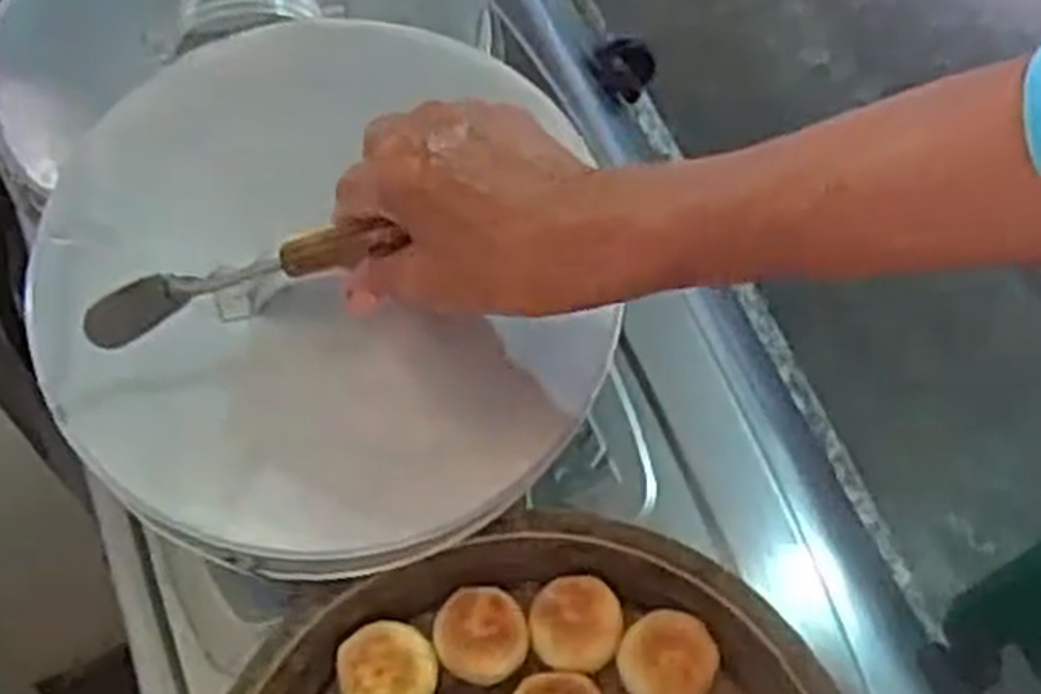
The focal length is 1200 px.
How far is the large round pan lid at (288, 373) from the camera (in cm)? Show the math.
Opposite edges: (25, 310), (621, 310)
Real size ≈ 26.3 cm
Size in the image = 621 - 25 = 596 px
Depth = focal length * real size / size in the image = 1200 * 26.3 / 596 = 53.0 cm
